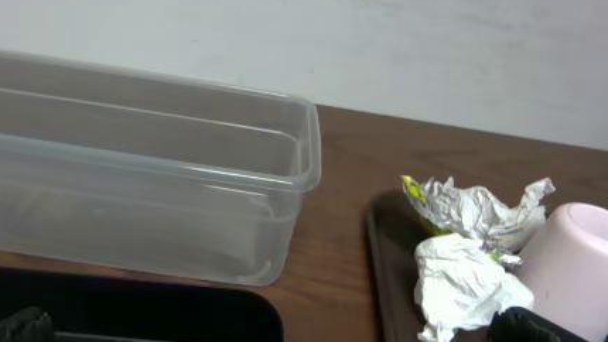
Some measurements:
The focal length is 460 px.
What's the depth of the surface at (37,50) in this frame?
58.4 centimeters
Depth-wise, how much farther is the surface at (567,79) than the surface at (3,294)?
36.1 centimeters
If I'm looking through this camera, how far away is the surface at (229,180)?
26.8 centimeters
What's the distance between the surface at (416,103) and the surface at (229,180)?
41.5 centimeters
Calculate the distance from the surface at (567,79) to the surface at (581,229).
37.7 centimeters
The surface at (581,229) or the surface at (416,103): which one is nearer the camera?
the surface at (581,229)
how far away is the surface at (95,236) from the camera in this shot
29.5 centimeters
